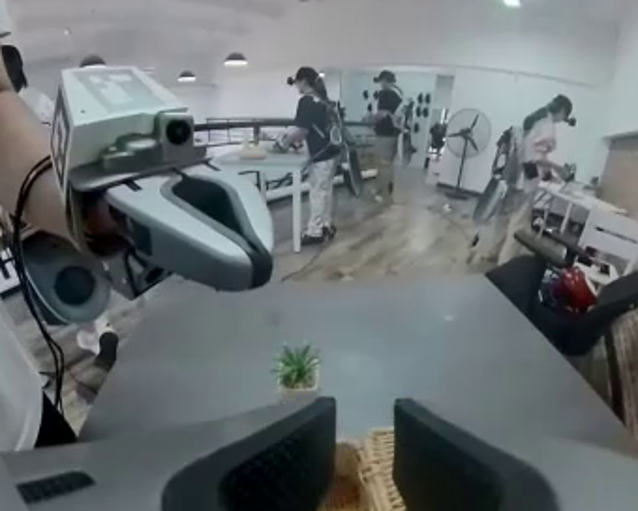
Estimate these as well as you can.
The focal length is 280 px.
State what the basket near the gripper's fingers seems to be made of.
It seems to be woven from wicker or a similar straw-like material.
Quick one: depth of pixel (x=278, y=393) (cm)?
38.9 centimeters.
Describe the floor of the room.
The floor has a wood-look finish with visible plank-like grain.
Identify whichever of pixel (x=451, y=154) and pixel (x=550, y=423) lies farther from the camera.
Pixel (x=451, y=154).
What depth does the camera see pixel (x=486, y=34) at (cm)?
327.1 centimeters.
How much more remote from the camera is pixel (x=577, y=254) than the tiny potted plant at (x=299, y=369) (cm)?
76.0 centimeters.
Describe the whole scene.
A gripper's dark fingers reach over a grey table holding a small potted plant and a woven basket, while another grey and white device worn or held on an arm enters from the left. Behind the table, several people wearing headgear and backpack-like gear stand at other tables in a bright, white-walled room. A large standing fan is near the back, and a dark chair with something red on it is at the right.
